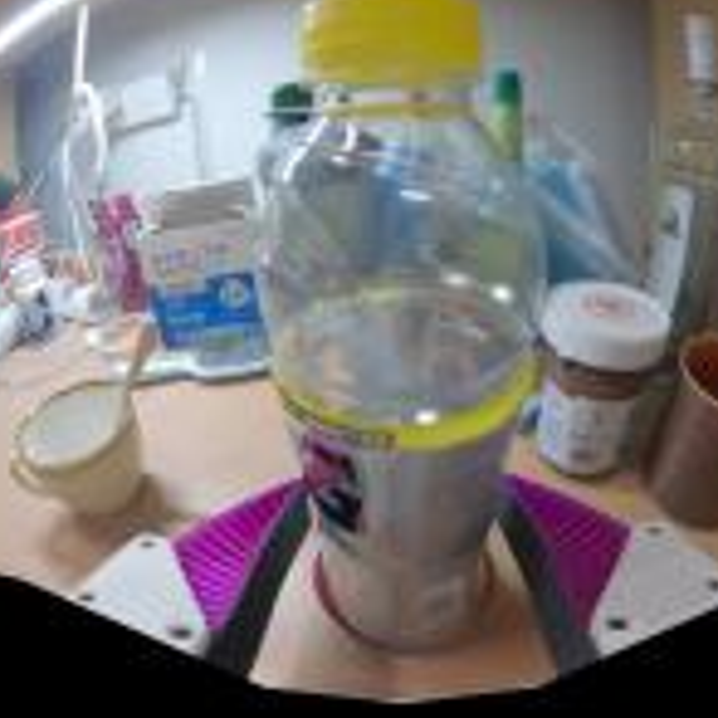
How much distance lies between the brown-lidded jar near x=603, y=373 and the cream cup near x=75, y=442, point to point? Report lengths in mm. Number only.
350

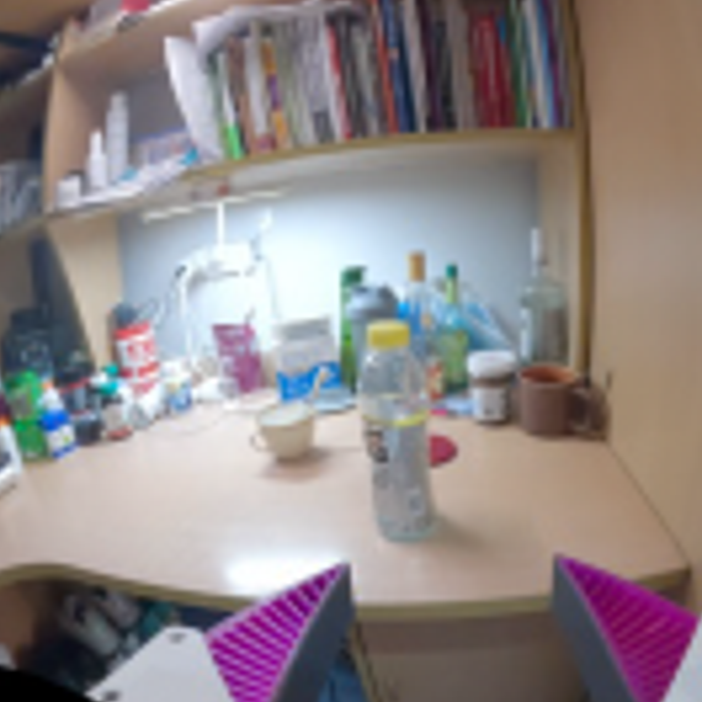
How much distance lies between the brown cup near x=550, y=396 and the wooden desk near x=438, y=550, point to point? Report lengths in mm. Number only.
323

